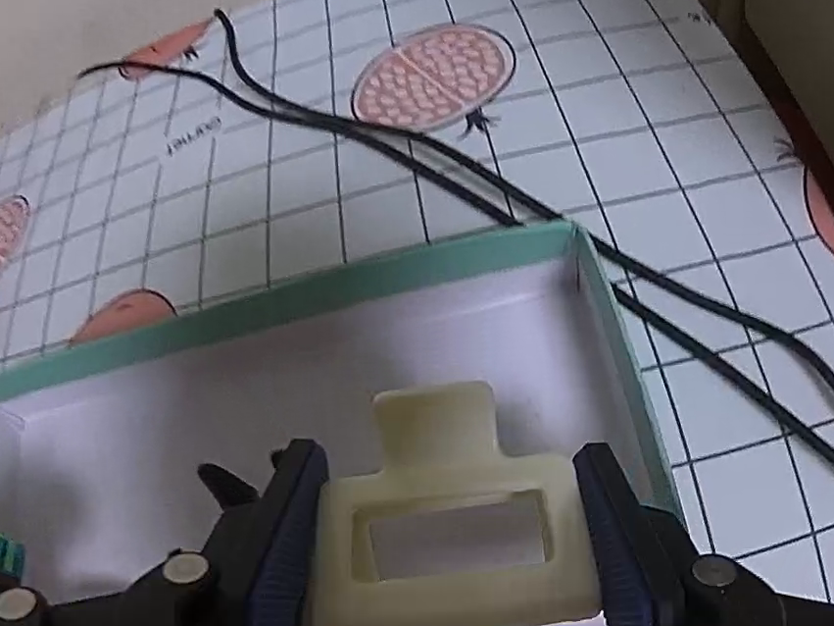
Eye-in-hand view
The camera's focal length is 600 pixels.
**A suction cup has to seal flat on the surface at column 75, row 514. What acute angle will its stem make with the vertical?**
1 deg.

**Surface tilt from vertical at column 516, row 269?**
9 deg.

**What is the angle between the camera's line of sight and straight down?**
30 deg.

